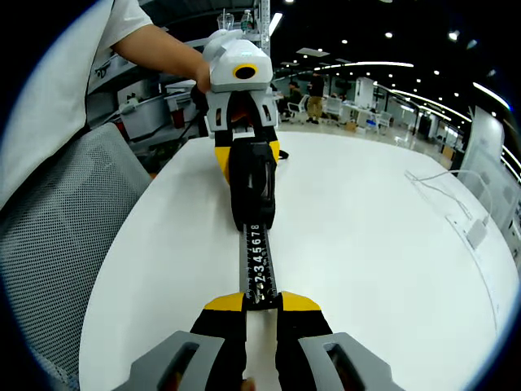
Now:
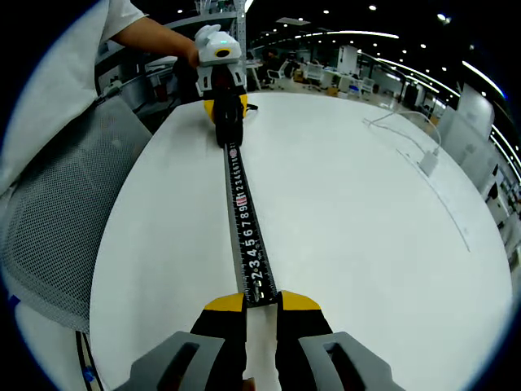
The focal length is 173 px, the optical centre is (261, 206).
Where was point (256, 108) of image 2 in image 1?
[287, 156]
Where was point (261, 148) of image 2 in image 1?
[299, 240]
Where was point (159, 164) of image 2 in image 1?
[146, 243]
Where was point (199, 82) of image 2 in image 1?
[208, 116]
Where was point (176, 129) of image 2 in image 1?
[180, 177]
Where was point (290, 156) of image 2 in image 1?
[341, 258]
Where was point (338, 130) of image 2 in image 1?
[389, 198]
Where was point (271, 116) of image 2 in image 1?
[307, 172]
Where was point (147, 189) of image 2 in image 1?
[129, 285]
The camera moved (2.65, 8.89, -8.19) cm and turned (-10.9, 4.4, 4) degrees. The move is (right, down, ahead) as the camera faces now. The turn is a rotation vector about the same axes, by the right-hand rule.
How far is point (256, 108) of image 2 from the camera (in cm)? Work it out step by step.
In image 1: (287, 156)
Lens distortion: too large to triangulate
Depth by eye ≈ 37.0 cm
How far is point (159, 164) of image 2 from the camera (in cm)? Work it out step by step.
In image 1: (146, 243)
Lens distortion: too large to triangulate
Depth by eye ≈ 23.9 cm
